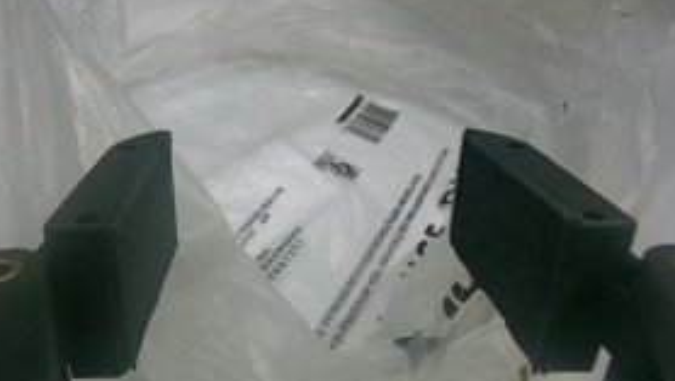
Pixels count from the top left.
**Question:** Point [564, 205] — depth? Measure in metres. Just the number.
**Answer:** 0.085

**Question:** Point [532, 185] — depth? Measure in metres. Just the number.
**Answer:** 0.091

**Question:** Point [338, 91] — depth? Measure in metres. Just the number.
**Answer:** 0.317

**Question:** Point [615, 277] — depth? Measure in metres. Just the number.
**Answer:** 0.083

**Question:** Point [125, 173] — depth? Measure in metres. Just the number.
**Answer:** 0.084

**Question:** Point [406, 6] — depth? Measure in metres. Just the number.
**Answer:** 0.315

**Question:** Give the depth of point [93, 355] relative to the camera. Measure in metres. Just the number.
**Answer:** 0.074

